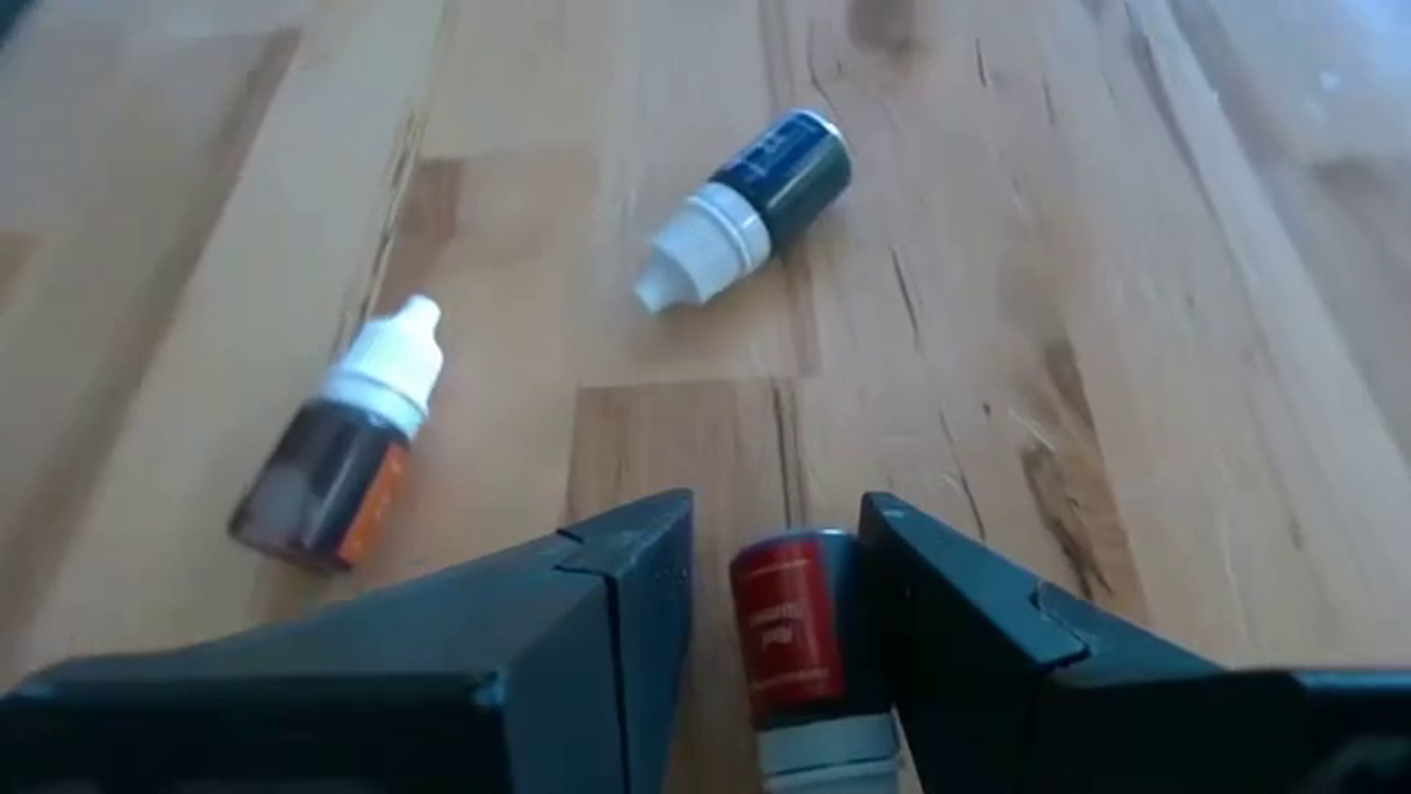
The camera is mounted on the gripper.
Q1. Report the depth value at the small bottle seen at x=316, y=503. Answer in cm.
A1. 10.3 cm from the camera.

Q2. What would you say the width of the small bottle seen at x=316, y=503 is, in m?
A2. 0.017 m wide.

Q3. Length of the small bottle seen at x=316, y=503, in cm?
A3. I'd put the small bottle seen at x=316, y=503 at 4.7 cm.

